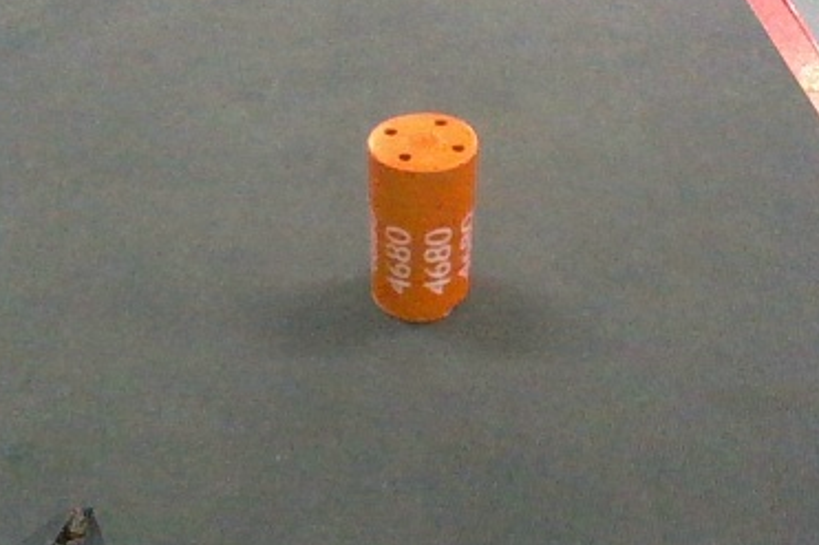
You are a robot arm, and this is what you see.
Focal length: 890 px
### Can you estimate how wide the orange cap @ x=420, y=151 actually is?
I'd say 1.6 inches.

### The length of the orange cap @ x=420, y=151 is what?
I'd guess 3.5 inches.

